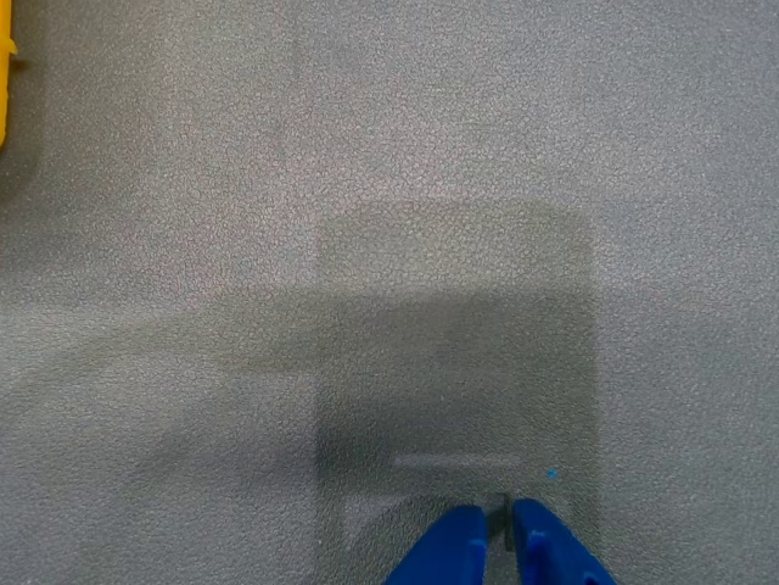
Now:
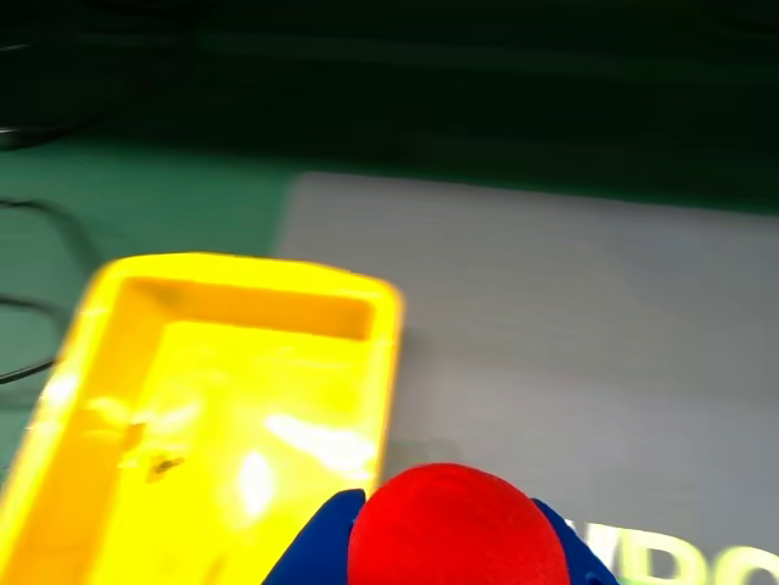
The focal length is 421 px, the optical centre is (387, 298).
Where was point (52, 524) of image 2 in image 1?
out of view
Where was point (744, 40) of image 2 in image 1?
out of view
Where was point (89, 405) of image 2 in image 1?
out of view
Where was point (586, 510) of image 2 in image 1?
out of view
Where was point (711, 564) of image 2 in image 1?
out of view
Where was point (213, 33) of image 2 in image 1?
out of view
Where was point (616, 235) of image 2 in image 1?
out of view
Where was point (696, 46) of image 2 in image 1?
out of view
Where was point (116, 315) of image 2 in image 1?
out of view
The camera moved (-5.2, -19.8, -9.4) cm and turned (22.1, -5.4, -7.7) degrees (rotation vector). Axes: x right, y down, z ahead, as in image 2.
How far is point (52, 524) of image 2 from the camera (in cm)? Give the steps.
In image 1: out of view, so can't triangulate
Depth ≈ 16.4 cm
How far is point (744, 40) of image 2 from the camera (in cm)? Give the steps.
In image 1: out of view, so can't triangulate
Depth ≈ 27.2 cm
